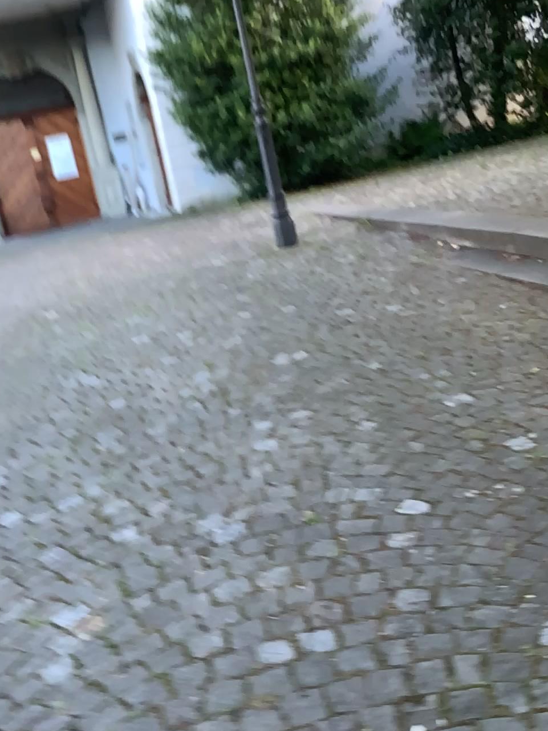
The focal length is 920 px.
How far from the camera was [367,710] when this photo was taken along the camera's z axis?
196 centimetres

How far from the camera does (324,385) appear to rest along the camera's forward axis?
398 centimetres

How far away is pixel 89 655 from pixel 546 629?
1107 mm

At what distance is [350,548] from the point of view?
8.58ft

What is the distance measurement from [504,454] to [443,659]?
1.09 metres

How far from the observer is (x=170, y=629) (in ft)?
7.84

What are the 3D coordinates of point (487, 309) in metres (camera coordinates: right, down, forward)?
(1.09, -0.29, 4.68)

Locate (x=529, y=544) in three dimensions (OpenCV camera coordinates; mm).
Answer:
(671, 467, 2461)

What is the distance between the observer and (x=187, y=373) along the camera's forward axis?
450 centimetres

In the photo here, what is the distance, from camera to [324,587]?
2451 millimetres

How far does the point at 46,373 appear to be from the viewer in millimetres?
4978

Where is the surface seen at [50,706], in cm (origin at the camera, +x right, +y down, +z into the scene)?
(-52, 79, 219)

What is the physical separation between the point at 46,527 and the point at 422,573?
1344 mm

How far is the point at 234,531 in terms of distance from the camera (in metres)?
2.85

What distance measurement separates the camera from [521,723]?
1843 mm
